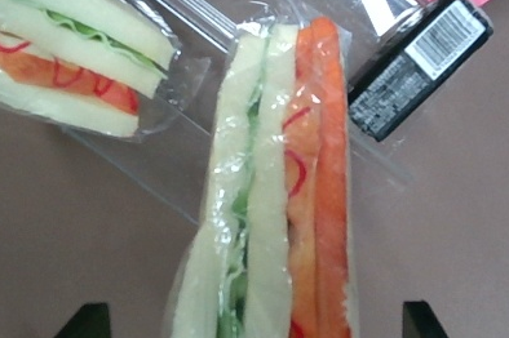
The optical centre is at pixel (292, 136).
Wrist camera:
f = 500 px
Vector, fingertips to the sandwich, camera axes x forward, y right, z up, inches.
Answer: (-0.1, 0.1, 0.9)
